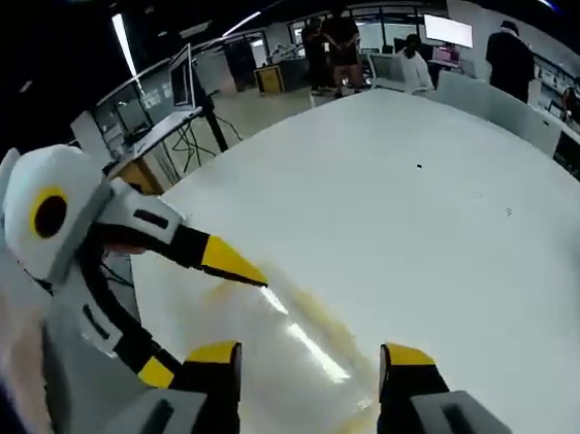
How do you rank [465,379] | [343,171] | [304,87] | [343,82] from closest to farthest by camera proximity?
[465,379], [343,171], [343,82], [304,87]

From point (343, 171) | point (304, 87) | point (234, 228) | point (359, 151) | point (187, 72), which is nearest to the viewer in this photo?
point (234, 228)

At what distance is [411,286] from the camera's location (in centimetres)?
22.3

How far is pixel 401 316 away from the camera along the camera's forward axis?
20.1cm

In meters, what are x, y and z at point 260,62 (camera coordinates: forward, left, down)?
(4.467, 0.827, -3.955)

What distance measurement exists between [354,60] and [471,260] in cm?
358.3

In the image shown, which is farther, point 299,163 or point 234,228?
point 299,163

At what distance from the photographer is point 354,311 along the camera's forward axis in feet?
0.728

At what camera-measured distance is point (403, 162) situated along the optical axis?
0.401 metres

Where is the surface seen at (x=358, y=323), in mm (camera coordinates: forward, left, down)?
(211, -75, 117)

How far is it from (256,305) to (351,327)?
0.121 metres

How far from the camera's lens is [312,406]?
156 millimetres

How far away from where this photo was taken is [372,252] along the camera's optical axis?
273 mm

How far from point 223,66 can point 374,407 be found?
6458 mm

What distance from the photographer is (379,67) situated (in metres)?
1.594

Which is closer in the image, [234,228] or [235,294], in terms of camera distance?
[235,294]

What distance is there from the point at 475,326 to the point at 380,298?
0.430ft

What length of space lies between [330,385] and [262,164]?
1.521 feet

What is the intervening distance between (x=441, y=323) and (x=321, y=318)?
14.3cm

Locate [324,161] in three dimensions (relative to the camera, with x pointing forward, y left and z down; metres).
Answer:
(0.455, -0.073, -0.121)

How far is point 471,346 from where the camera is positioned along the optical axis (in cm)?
14.5

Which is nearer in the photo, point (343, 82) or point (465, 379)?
point (465, 379)

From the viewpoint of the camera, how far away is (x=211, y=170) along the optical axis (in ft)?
1.862
